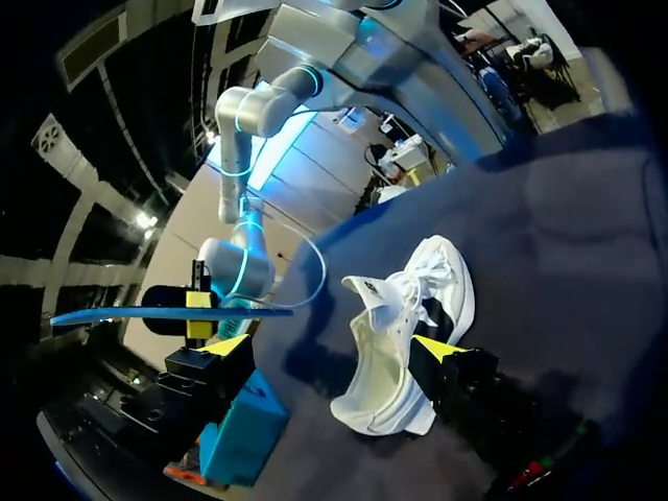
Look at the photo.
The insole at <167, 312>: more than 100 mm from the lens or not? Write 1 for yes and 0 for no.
1

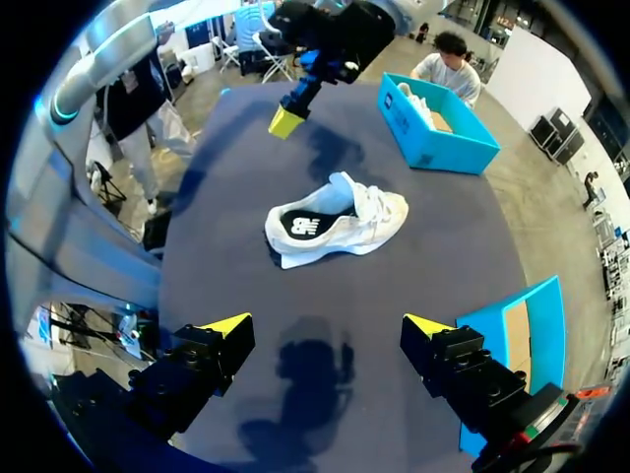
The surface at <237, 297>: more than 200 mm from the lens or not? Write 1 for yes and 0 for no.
1

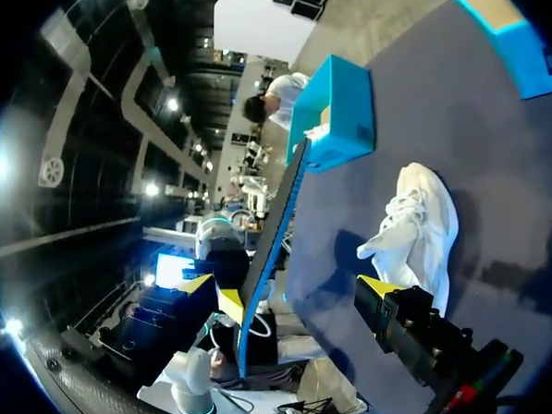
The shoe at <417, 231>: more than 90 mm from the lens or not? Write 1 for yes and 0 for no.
1

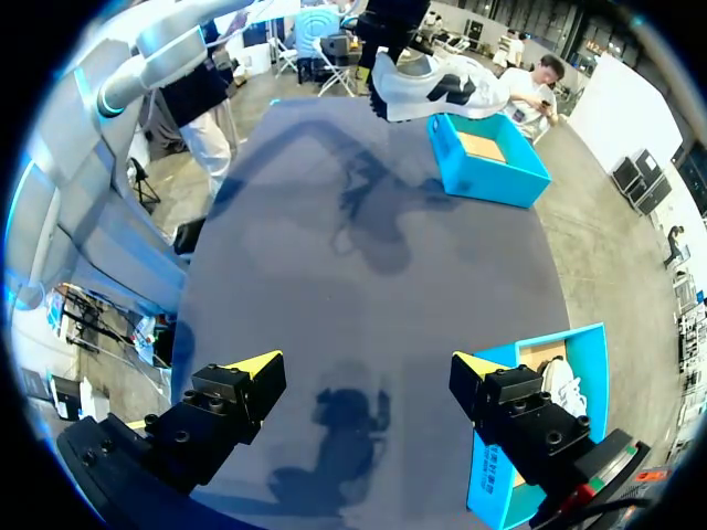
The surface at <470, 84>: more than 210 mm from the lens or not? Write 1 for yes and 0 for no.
1

